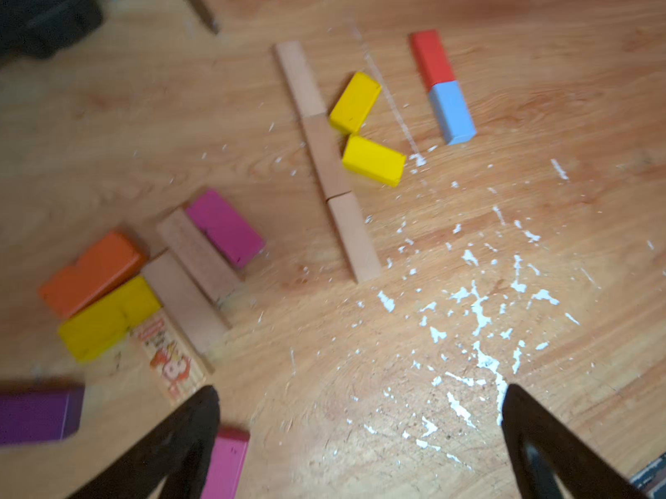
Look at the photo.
Is the orange block seen at (x=112, y=260) located at the right of the gripper, in this picture? -> no
Is the red block seen at (x=426, y=42) located at the right of the gripper, in this picture? -> yes
Is the blue block seen at (x=445, y=96) located at the right of the gripper, in this picture? -> yes
Is the magenta block seen at (x=232, y=234) located at the right of the gripper, in this picture? -> no
Which direction, up or down in its own view, must the hand go to point right at the blue block seen at (x=445, y=96)? -> up
Give the up/down error between the gripper's forward axis and the red block seen at (x=426, y=42), measured in the wrist camera view. (Unit: mm) -> 131 up
What's the along-axis gap between the gripper tips and the orange block seen at (x=112, y=260) in mm? Number only. -> 117
